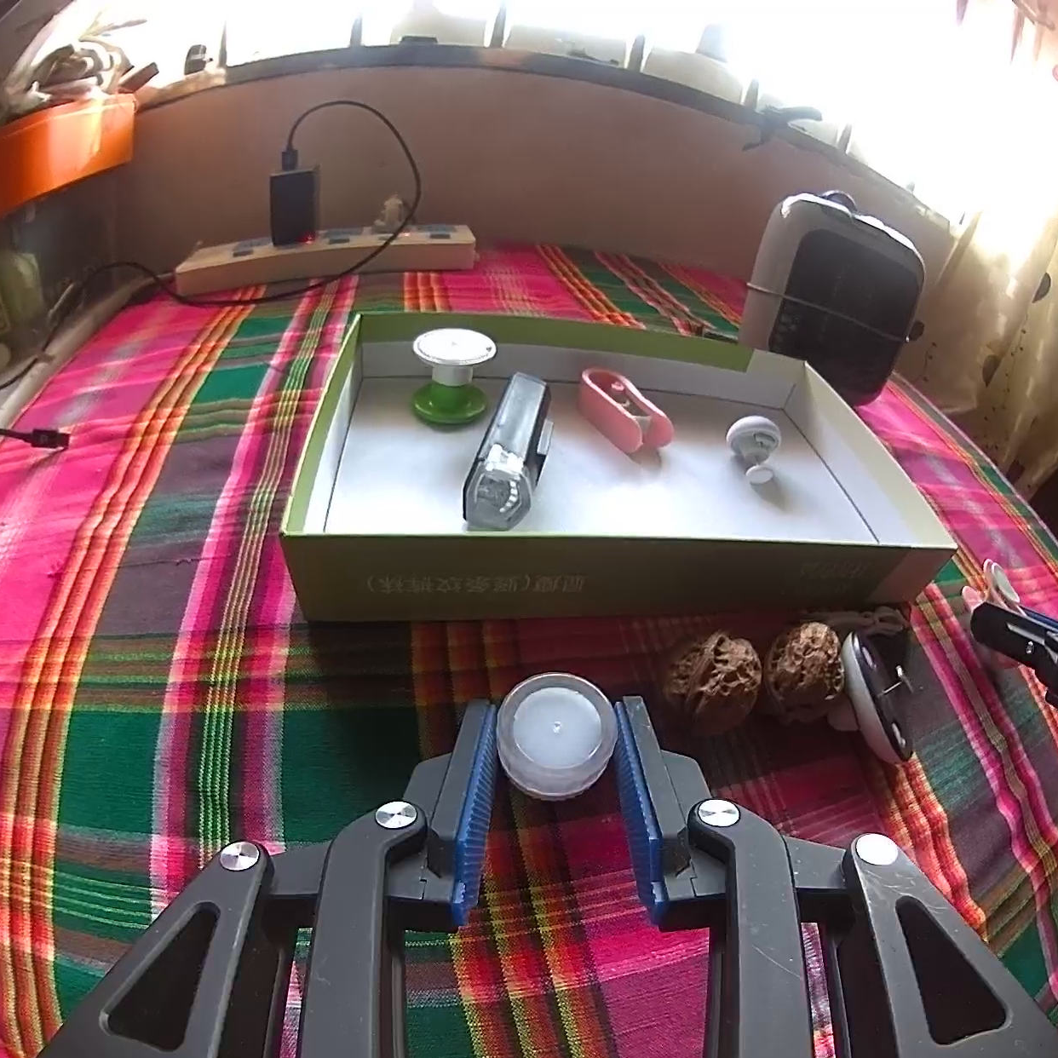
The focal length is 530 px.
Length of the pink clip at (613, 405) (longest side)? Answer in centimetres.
4.6 centimetres
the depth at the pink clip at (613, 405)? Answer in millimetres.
211 millimetres
